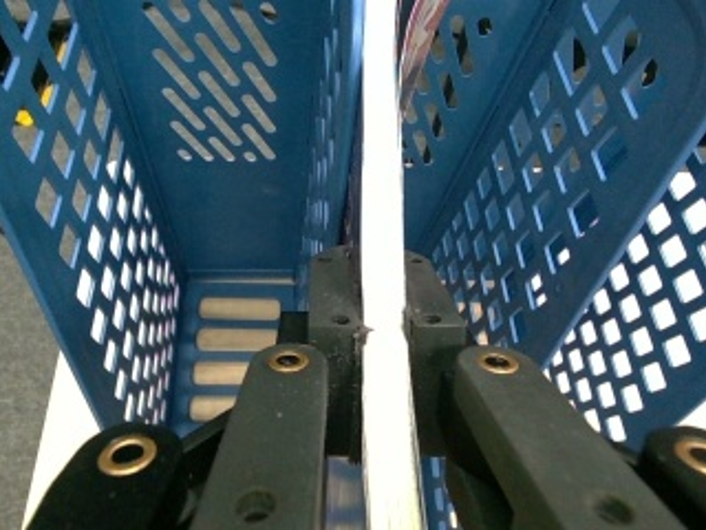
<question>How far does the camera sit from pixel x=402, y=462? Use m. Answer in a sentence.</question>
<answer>It's roughly 0.074m from the lens.</answer>
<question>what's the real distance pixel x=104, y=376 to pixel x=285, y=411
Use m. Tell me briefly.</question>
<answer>About 0.150m, straight-line.</answer>
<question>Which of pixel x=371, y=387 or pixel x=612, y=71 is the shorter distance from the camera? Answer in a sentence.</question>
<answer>Pretty sure it's pixel x=371, y=387.</answer>
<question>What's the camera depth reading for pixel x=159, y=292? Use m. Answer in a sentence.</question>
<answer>It's 0.267m away.</answer>
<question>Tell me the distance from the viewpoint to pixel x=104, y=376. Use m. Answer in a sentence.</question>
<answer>I'd estimate 0.181m.</answer>
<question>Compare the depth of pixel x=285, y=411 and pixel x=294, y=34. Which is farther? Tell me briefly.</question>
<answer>Pixel x=294, y=34, I'd say.</answer>
